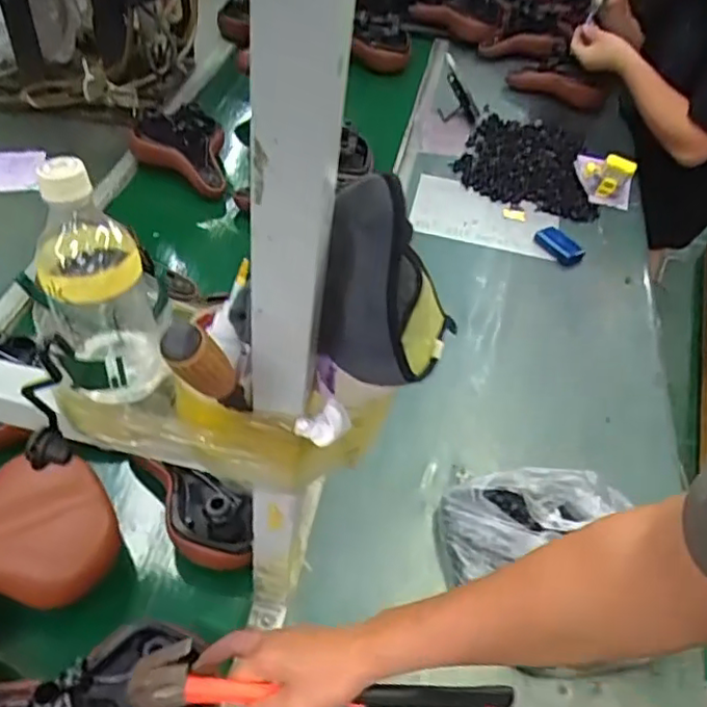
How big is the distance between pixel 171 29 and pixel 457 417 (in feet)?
3.68

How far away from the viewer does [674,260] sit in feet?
7.54

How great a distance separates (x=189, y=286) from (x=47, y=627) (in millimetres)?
575

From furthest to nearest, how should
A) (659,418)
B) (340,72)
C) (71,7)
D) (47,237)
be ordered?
(71,7)
(659,418)
(47,237)
(340,72)

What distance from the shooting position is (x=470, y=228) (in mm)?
1361

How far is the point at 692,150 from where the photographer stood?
59.36 inches

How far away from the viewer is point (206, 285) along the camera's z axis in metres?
1.53

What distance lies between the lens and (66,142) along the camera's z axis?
1625mm

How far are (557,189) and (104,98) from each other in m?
1.03

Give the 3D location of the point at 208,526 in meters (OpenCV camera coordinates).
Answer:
(-0.172, 0.205, 0.775)

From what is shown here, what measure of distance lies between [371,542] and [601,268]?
75.5 centimetres

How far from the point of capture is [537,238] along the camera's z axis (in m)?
1.33

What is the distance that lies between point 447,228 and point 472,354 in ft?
1.15

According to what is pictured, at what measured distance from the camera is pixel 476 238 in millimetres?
1330

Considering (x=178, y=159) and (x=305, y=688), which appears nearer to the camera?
(x=305, y=688)

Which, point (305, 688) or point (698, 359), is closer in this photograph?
point (305, 688)

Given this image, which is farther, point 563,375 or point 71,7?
point 71,7

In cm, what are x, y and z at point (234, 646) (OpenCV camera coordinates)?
(-10.9, 26.8, 59.4)

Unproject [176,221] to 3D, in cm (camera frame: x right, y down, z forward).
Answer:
(-38.5, -28.4, 145.8)

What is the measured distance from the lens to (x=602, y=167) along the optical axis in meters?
1.45

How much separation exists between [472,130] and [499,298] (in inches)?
26.19

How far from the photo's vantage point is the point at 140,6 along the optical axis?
1416 mm

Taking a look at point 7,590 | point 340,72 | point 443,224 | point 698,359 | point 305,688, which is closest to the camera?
point 340,72
